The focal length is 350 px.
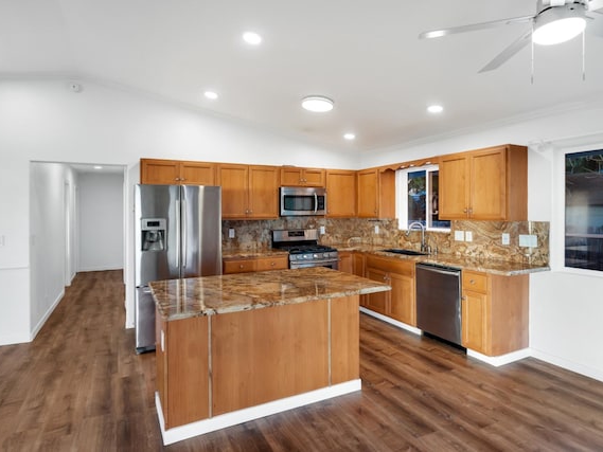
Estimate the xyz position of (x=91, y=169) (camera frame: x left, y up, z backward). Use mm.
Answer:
(4715, 1260, -7673)

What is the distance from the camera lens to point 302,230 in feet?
18.1

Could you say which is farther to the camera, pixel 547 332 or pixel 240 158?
pixel 240 158

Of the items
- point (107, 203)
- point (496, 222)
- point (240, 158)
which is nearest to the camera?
point (496, 222)

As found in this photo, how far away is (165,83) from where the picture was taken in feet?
12.9

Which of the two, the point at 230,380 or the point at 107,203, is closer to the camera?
the point at 230,380

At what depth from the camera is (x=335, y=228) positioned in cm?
591

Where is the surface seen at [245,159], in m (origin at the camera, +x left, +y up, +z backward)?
(0.81, 0.96, -4.99)

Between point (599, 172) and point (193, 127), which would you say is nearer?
point (599, 172)

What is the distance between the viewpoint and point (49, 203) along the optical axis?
4933 mm

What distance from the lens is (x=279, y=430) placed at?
93.4 inches

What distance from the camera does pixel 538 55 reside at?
2532 mm

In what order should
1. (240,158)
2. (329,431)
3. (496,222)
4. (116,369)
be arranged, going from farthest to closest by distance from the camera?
(240,158) → (496,222) → (116,369) → (329,431)

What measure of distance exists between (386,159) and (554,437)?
4.04 m

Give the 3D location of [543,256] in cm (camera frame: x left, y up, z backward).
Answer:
(-242, -31, -358)

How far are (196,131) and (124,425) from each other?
11.5ft

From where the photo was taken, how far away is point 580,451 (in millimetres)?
2194

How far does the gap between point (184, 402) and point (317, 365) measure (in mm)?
1012

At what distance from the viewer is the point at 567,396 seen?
2.84 metres

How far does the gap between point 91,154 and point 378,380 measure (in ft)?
13.2

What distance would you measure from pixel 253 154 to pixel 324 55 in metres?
2.38

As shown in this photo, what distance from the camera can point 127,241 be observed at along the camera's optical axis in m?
4.44

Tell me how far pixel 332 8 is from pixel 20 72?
141 inches
